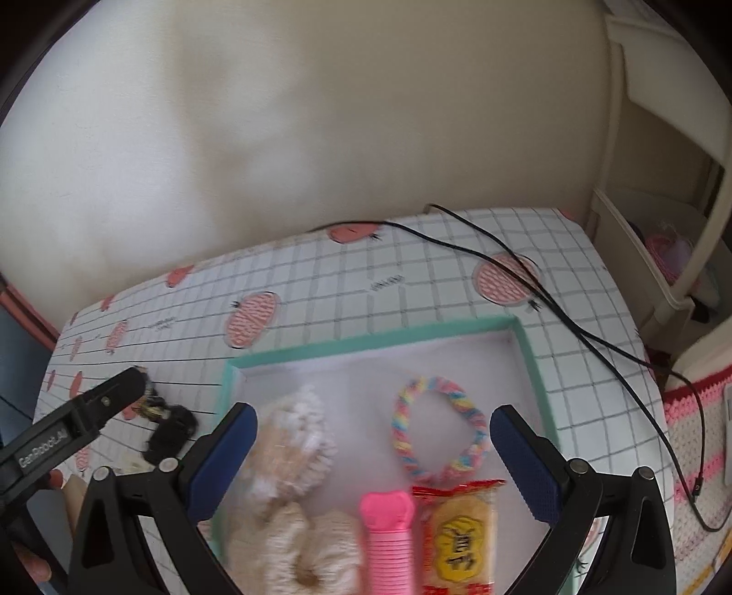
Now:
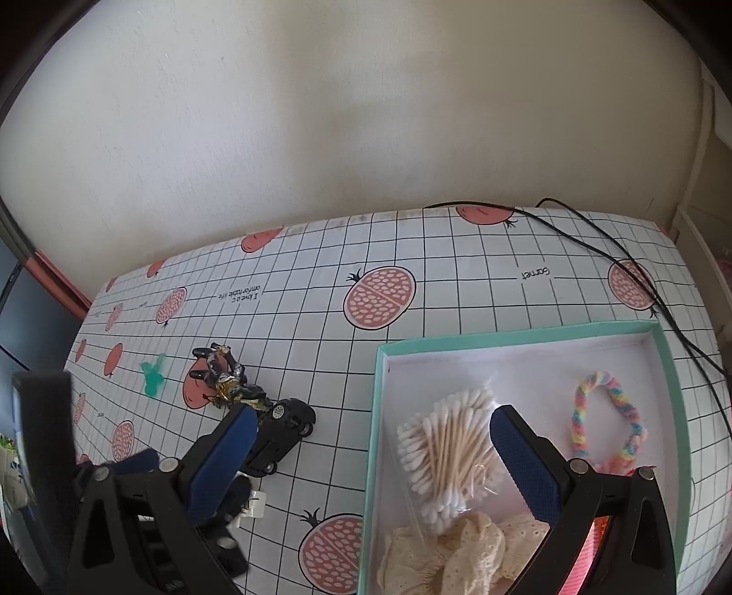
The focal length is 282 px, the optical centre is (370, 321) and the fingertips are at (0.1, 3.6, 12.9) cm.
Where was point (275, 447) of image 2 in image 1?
[171, 443]
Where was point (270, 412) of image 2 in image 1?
[162, 415]
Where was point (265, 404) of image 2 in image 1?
[162, 409]
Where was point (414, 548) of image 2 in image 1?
[247, 526]
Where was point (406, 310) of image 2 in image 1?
[266, 329]
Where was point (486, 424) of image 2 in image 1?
[291, 424]
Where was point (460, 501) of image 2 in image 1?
[271, 488]
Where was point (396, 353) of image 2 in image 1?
[244, 366]
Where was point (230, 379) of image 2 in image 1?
[145, 393]
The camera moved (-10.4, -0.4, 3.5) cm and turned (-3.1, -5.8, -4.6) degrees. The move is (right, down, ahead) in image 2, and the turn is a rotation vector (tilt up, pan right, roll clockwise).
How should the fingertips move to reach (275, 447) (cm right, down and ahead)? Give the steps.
Same point in image 1: (171, 443)
Lens distortion: too large to triangulate
Estimated depth: about 18.2 cm
Right of the camera: about -6.9 cm
Down from the camera: about 9.1 cm
From the fingertips = (right, down, depth) - fingertips = (-6.9, 9.1, 18.2) - (0.1, 3.6, 12.9) = (-7.0, 5.5, 5.3) cm
Between the fingers? no
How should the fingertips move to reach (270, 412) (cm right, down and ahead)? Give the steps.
Same point in image 1: (162, 415)
Lens distortion: too large to triangulate
Estimated depth: about 18.2 cm
Right of the camera: about -7.0 cm
Down from the camera: about 6.4 cm
From the fingertips = (right, down, depth) - fingertips = (-7.0, 6.4, 18.2) - (0.1, 3.6, 12.9) = (-7.1, 2.8, 5.3) cm
Between the fingers? no
